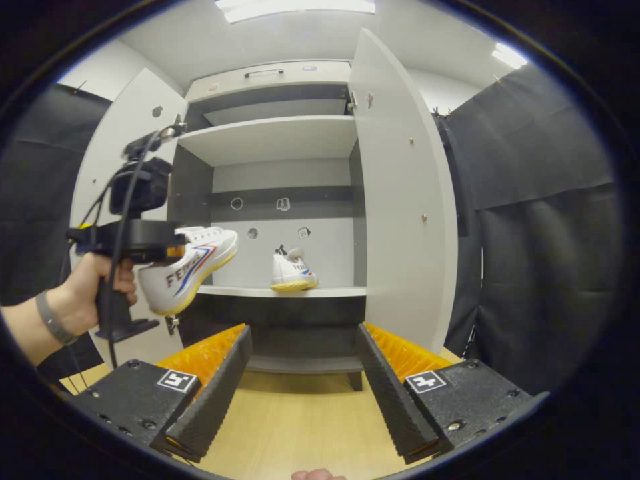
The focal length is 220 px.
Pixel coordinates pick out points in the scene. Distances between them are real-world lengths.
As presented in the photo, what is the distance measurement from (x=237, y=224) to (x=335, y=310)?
1.508 feet

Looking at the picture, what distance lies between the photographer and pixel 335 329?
22.77 inches

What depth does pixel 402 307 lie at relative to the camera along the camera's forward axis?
24.1 centimetres

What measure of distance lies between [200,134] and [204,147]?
80mm

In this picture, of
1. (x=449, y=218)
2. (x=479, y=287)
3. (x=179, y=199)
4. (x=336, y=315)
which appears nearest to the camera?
(x=449, y=218)

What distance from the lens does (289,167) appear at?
70.1 cm

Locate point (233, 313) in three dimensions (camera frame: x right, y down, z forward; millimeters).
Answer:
(-282, 275, 626)

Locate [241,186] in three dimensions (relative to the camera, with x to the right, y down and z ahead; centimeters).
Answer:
(-27.7, -21.8, 69.7)

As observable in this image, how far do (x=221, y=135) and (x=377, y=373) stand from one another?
0.623 metres

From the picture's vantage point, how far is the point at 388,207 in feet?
0.982

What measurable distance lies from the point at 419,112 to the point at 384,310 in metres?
0.304

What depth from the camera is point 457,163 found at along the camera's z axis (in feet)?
3.044

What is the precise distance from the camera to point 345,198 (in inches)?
27.29

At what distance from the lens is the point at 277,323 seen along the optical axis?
2.037ft

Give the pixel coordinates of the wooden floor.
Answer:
(287,421)

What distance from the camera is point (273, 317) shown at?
62.6 centimetres

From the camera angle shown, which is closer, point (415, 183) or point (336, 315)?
point (415, 183)

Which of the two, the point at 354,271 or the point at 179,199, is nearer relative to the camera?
the point at 179,199
